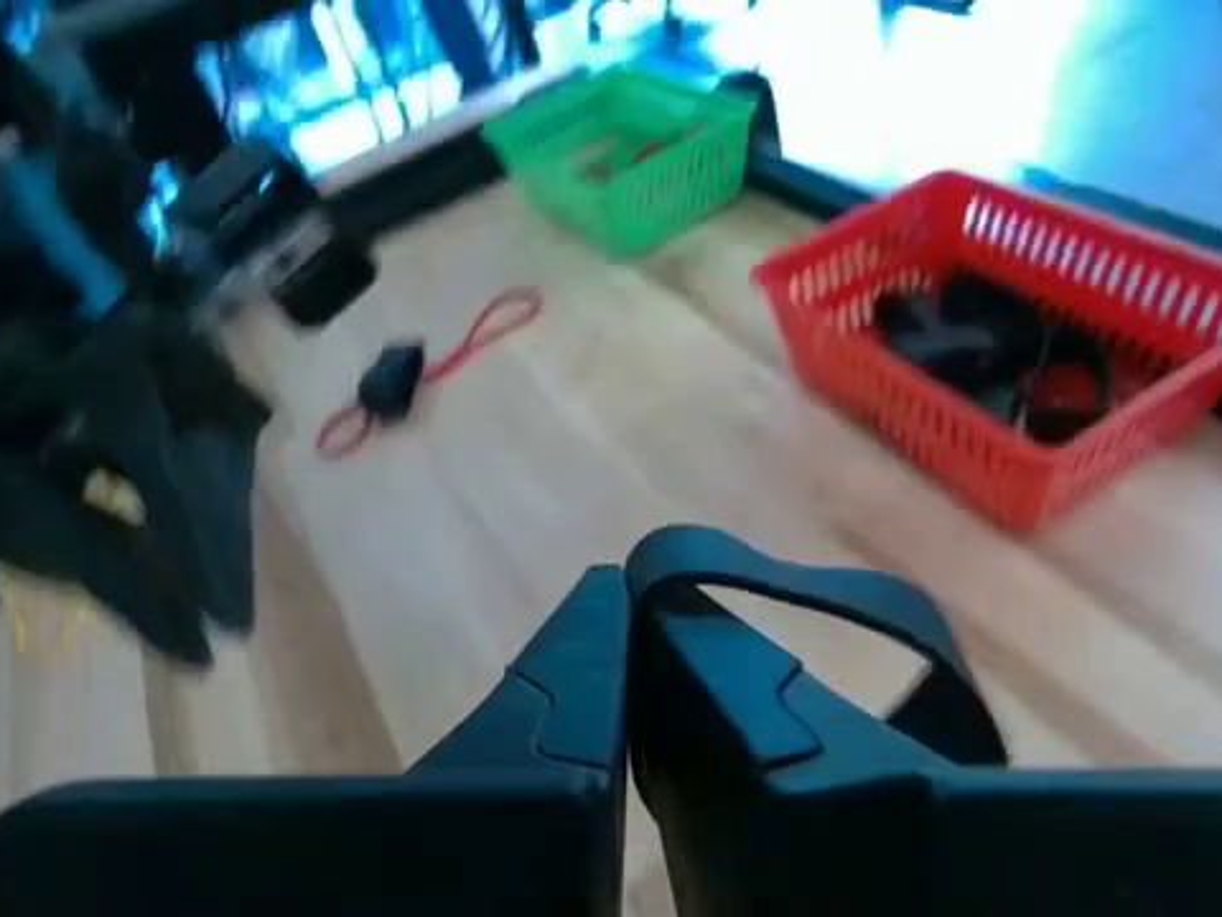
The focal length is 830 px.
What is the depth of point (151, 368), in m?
0.20
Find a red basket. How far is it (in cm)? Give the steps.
Pixel: (1182, 306)
Edge pixels: (868, 207), (1181, 430)
Span in pixels = sqrt((1181 - 868)**2 + (430 - 207)**2) = 384 px
Actual span ~ 14.8 cm
Depth = focal length * actual span / span in pixels = 830 * 14.8 / 384 = 32.0 cm
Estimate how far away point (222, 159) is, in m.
0.21
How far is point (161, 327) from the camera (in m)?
0.20
